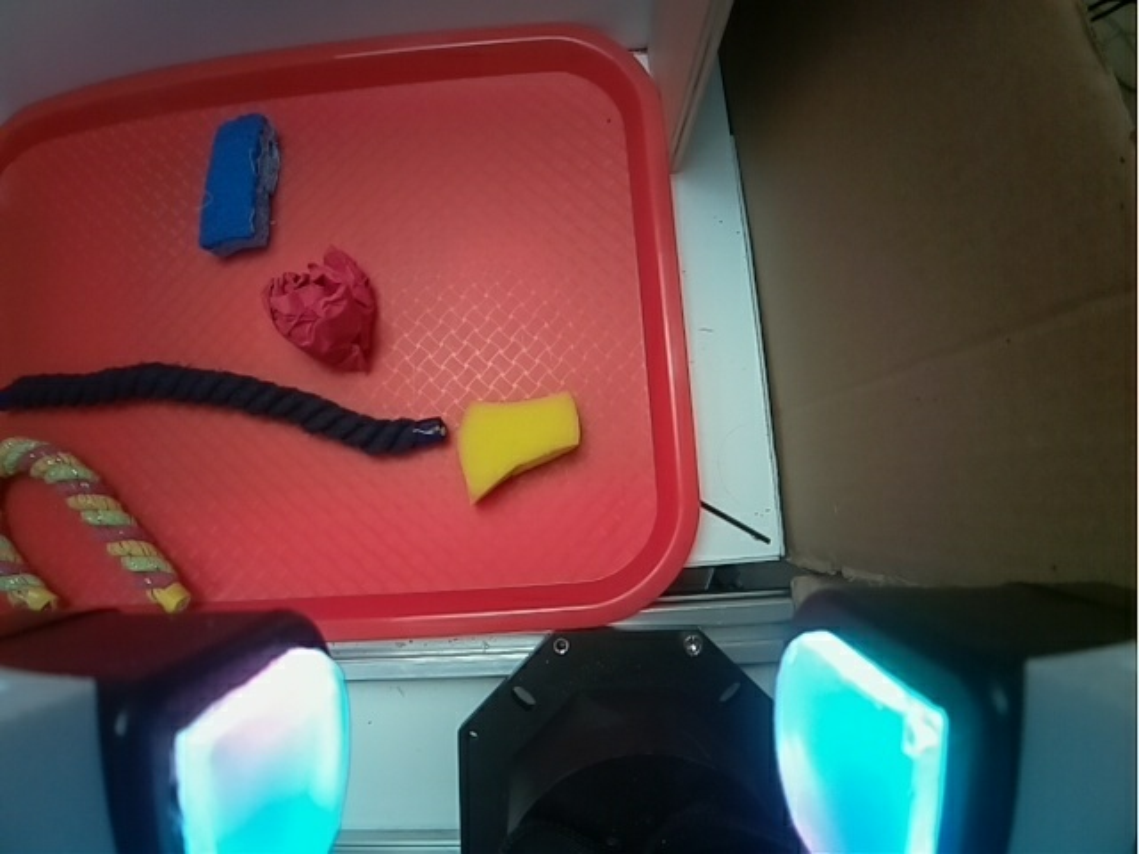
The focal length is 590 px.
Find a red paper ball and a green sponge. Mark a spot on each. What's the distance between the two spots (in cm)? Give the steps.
Red paper ball: pixel (328, 310), depth: about 26.0 cm
Green sponge: pixel (516, 440), depth: about 27.1 cm
Gap in the image plane: about 10.2 cm
Depth gap = 27.1 - 26.0 = 1.1 cm
Distance = sqrt(gap in the image plane^2 + depth gap^2) = sqrt(10.2^2 + 1.1^2) = 10.3 cm
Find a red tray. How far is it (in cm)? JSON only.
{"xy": [661, 267], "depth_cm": 28.8}
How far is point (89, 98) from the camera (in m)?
0.306
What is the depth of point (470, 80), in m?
0.311
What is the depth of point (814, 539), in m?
0.268
